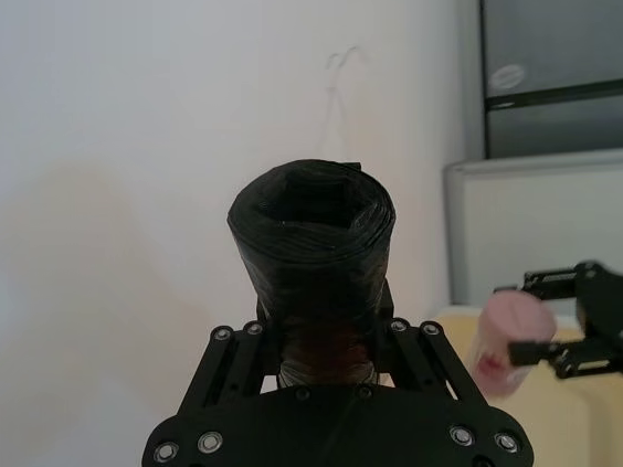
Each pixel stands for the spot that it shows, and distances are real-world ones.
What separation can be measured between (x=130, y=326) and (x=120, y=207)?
6.1cm

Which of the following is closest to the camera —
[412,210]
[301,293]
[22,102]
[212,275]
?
[301,293]

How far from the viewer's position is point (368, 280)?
12.5cm

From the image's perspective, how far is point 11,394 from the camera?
16.9cm

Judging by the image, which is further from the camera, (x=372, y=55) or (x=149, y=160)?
(x=372, y=55)

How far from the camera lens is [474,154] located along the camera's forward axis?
1225mm

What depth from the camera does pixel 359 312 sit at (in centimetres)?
13.4

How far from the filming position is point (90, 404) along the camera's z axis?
0.20 metres

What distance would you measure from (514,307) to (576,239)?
2.125ft

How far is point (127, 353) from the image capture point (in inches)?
8.54

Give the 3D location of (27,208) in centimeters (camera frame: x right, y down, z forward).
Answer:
(-10.8, -1.0, 16.4)

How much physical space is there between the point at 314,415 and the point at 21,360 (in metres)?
0.13

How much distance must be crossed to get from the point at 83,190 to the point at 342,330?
0.13 meters

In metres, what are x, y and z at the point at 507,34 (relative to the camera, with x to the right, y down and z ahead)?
(0.532, -0.539, 1.187)

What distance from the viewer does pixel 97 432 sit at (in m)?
0.20

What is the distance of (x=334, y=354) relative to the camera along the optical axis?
0.473ft

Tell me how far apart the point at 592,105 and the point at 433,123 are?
68.6 centimetres

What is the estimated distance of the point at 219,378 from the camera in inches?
5.45

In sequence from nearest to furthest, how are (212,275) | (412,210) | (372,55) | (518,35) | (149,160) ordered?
(149,160) < (212,275) < (372,55) < (412,210) < (518,35)

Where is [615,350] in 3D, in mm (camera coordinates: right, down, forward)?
(185, 71, 259)

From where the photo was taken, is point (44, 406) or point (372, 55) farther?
point (372, 55)

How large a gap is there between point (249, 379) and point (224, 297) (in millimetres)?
146

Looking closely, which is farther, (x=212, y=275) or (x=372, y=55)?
(x=372, y=55)
